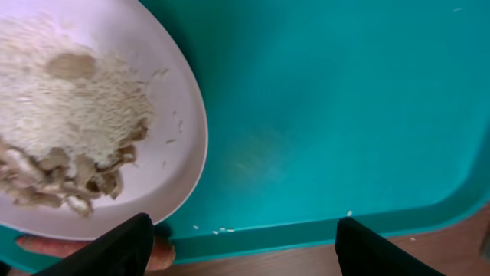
In the frame, are the jaws right or left of the round plate @ (109, 24)?
Answer: right
For reaching the teal tray @ (344, 83), does the round plate @ (109, 24) go up or down in the picture?
Answer: down
Hey, is the teal tray @ (344, 83) off to the left of your fingertips? True or false?
Answer: false
